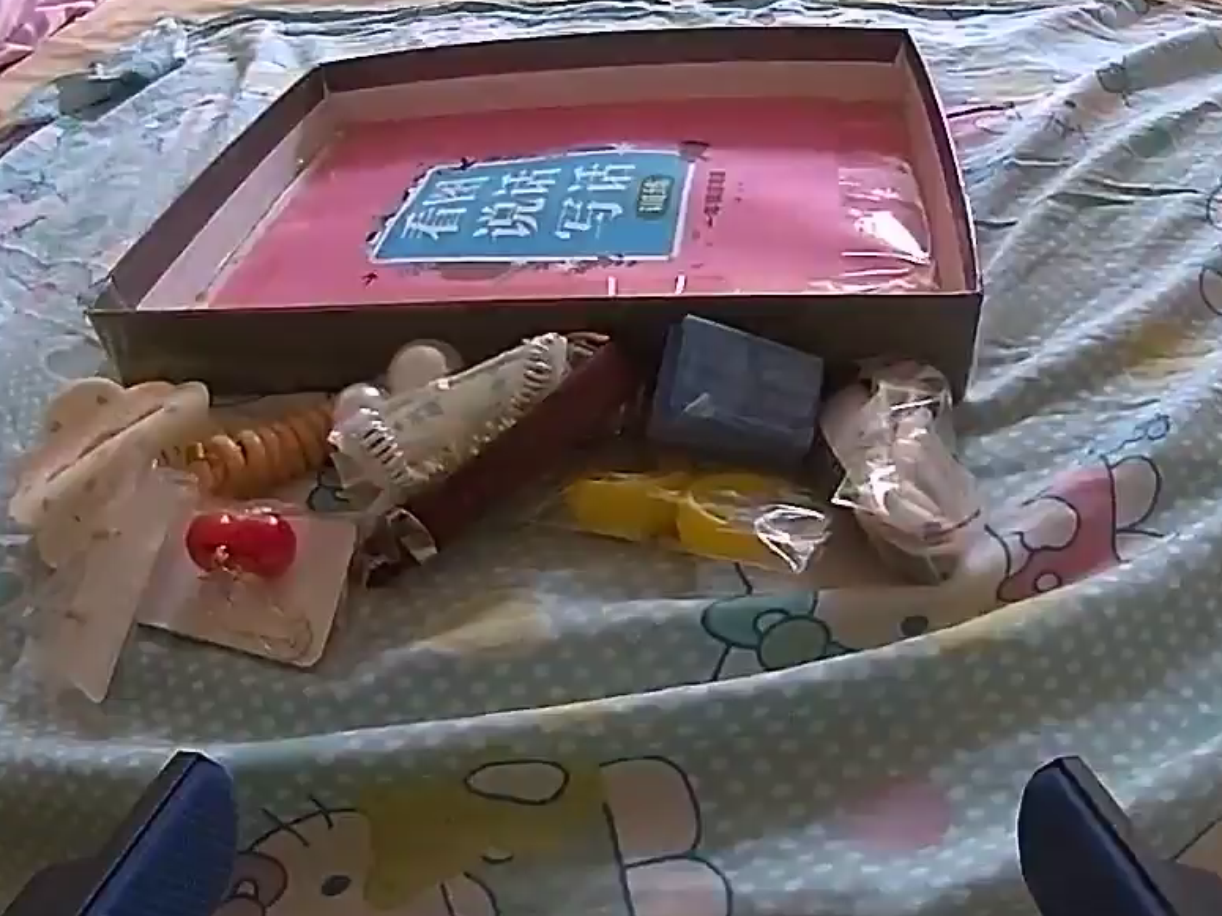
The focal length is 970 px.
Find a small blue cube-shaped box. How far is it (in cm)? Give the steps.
Pixel: (737, 391)
Edge pixels: (656, 379), (819, 417)
Size in the image = sqrt((819 - 656)^2 + (417 - 379)^2) = 167 px
Physical size: about 4.5 cm
Depth = focal length * physical size / size in the image = 970 * 4.5 / 167 = 26.1 cm
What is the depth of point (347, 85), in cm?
45.5
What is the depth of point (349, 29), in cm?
61.1
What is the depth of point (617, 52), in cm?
43.1
